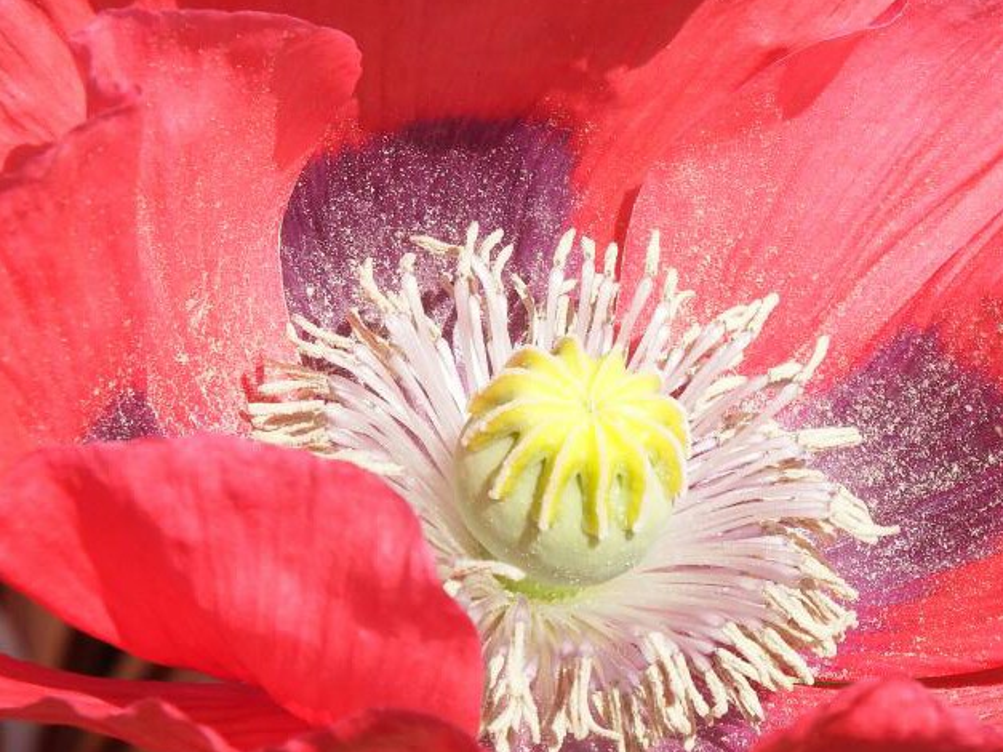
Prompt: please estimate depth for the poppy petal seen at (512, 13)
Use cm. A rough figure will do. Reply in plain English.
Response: The camera depth at the poppy petal seen at (512, 13) is 24cm.

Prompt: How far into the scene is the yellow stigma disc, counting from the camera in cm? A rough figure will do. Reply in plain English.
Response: Looking through the camera, the yellow stigma disc is about 23cm away.

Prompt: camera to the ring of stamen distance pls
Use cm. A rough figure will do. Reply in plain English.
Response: The camera is separated from the ring of stamen by 25cm.

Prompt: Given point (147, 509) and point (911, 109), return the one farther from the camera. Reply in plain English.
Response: Between point (147, 509) and point (911, 109), the object deeper in the scene is point (911, 109).

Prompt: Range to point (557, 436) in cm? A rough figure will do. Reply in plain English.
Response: The z-distance from the camera to point (557, 436) is 23cm.

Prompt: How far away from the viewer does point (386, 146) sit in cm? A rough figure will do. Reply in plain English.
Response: Seen from the camera, point (386, 146) lies at a depth of 26cm.

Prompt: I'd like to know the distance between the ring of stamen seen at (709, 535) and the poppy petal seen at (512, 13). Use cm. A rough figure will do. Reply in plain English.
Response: The segment joining the ring of stamen seen at (709, 535) and the poppy petal seen at (512, 13) has a length of 5cm.

